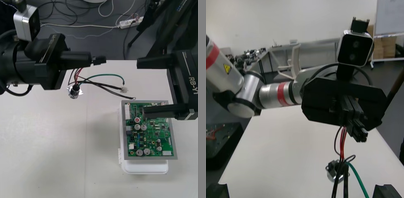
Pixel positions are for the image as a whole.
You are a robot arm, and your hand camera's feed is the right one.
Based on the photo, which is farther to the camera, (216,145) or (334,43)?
(334,43)

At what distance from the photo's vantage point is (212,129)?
7.013ft

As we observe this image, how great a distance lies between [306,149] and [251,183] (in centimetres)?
27.5

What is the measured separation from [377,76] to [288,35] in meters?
2.740

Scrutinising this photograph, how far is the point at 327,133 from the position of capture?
0.842 m

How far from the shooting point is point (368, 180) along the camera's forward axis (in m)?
0.558

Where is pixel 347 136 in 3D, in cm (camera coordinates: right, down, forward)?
(21.2, 18.8, 79.8)

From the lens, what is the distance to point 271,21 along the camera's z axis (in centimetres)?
468.5

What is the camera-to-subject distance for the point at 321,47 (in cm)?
510.5

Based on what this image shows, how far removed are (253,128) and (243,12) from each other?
4.594m

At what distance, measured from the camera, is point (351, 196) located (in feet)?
1.669

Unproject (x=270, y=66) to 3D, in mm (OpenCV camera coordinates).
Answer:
(-1083, -999, 5102)

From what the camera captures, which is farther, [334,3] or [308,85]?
[334,3]

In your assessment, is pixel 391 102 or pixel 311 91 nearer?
pixel 311 91

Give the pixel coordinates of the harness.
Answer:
(341, 147)

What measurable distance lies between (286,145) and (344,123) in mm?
640

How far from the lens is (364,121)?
23.4 cm

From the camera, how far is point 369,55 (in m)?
0.229
